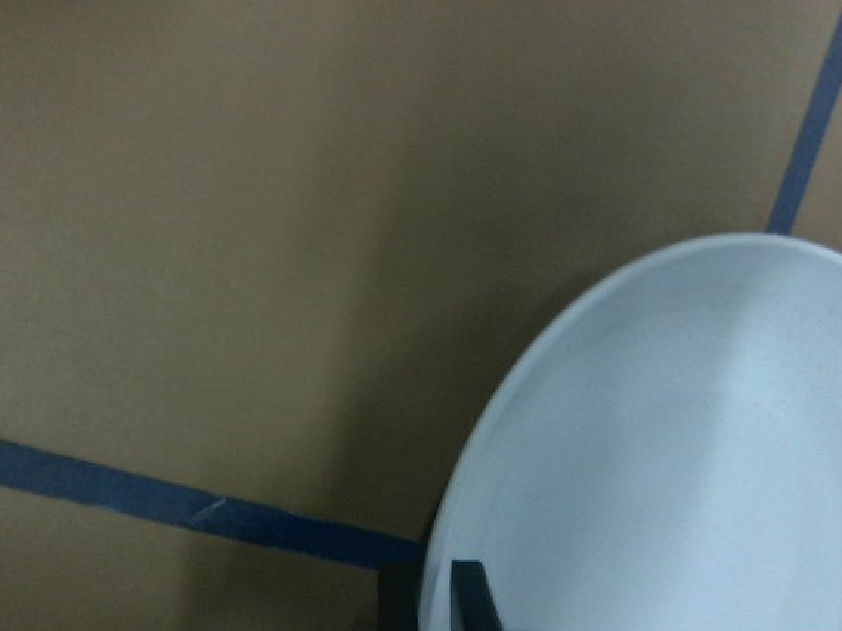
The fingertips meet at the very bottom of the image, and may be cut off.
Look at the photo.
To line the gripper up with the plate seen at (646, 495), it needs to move 6.9 centimetres right.
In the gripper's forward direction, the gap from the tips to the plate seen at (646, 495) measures 5.0 centimetres.
